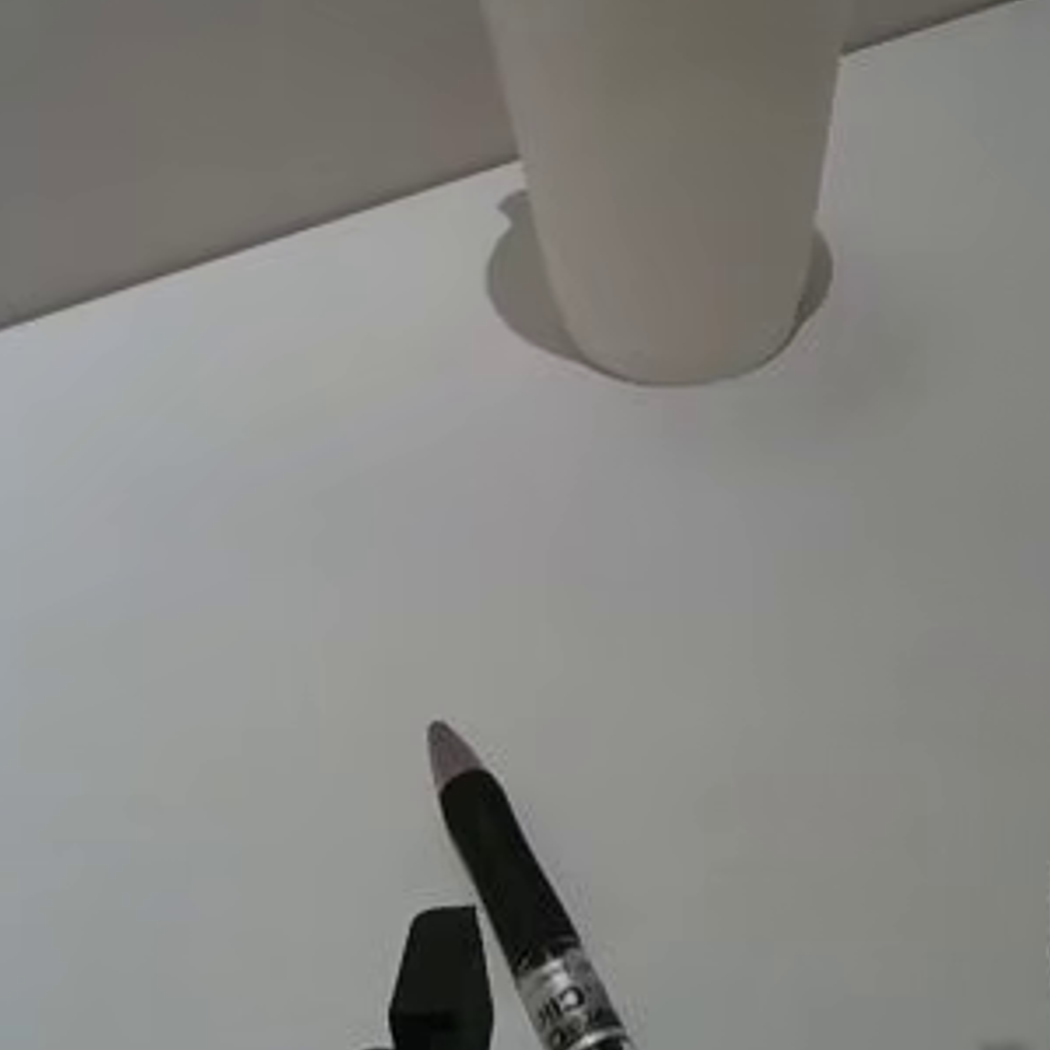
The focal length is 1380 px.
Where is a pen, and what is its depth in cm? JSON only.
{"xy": [540, 978], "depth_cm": 22.3}
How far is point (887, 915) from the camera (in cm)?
24.2
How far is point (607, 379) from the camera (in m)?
0.348
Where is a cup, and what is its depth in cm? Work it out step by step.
Position in the image: (659, 89)
Opposite edges: (513, 130), (844, 40)
Size in pixels = sqrt((844 - 513)^2 + (130 - 40)^2) = 343 px
Actual size: about 7.4 cm
Distance from the camera = focal length * actual size / size in pixels = 1380 * 7.4 / 343 = 29.8 cm
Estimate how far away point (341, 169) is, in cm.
39.4
